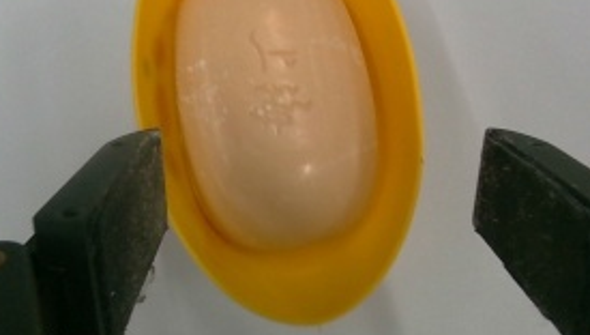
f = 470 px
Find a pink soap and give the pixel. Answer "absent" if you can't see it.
(277, 97)
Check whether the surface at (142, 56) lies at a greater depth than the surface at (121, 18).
No.
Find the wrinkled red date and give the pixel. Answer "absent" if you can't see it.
absent
